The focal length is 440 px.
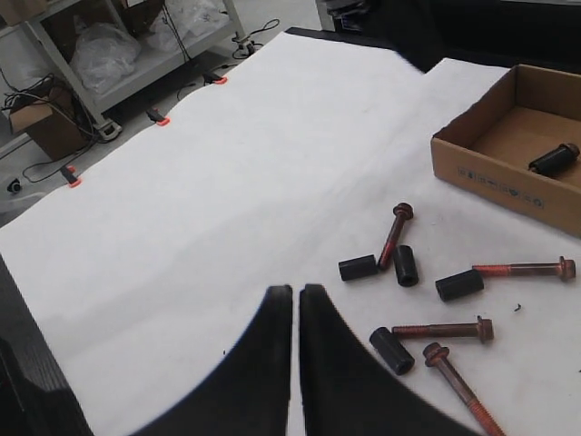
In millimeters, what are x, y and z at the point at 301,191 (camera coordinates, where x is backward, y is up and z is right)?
(-513, 8, 8)

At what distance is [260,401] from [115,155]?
2.260 feet

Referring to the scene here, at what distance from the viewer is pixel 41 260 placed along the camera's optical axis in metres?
0.559

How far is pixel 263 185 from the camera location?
21.30 inches

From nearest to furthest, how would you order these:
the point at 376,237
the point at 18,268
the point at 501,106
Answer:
the point at 376,237
the point at 501,106
the point at 18,268

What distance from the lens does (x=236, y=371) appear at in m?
0.079

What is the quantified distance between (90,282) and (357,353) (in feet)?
1.606

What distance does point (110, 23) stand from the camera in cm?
238.7

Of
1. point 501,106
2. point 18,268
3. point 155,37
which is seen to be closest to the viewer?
point 501,106

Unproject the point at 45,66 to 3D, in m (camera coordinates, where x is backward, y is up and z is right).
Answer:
(-2.249, 0.658, -1.248)

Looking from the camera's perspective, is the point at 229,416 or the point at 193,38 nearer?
the point at 229,416

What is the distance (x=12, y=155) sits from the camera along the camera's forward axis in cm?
239.5

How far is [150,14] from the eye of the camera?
8.060ft

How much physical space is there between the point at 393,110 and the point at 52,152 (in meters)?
2.022

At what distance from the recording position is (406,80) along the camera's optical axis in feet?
2.013

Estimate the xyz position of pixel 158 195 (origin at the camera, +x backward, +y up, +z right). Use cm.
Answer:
(-58.7, 0.3, -18.0)

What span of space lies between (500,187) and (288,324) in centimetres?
35.9

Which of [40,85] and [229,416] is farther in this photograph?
[40,85]

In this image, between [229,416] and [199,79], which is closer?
[229,416]

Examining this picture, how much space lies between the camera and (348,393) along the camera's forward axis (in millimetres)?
72

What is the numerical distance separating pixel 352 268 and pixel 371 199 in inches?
3.96

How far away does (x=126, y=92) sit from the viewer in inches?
88.00

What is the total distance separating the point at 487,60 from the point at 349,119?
0.203 meters
